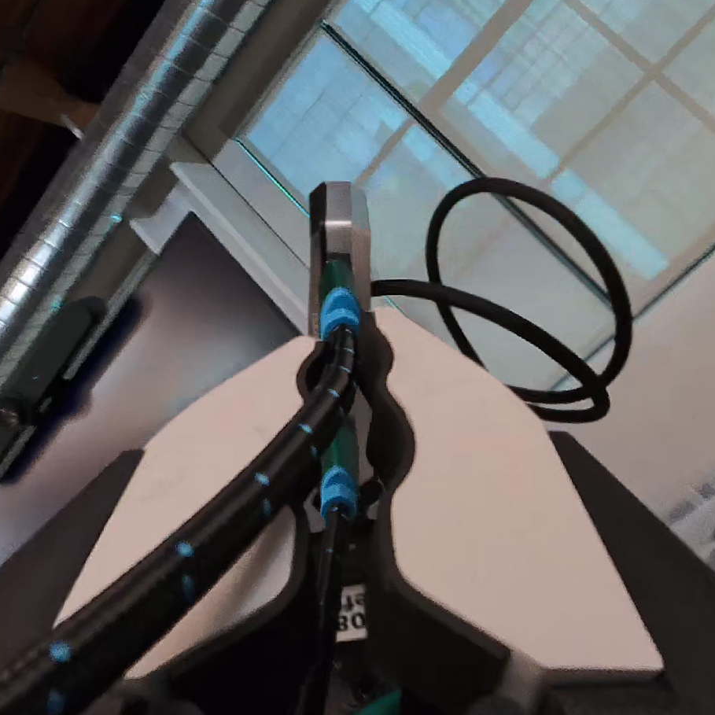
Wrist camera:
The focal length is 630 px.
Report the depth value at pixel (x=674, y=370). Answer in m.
About 2.716 meters
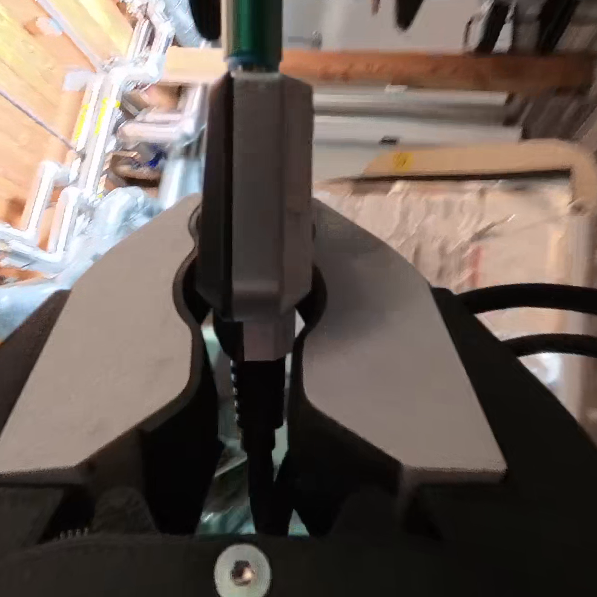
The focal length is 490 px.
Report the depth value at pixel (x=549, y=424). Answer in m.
About 0.075 meters
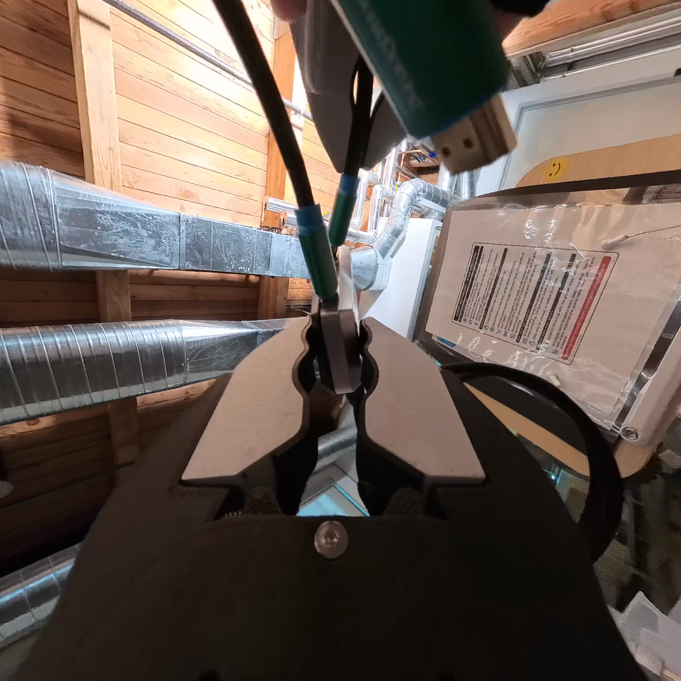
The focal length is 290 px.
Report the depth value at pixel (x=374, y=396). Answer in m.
About 0.084 meters
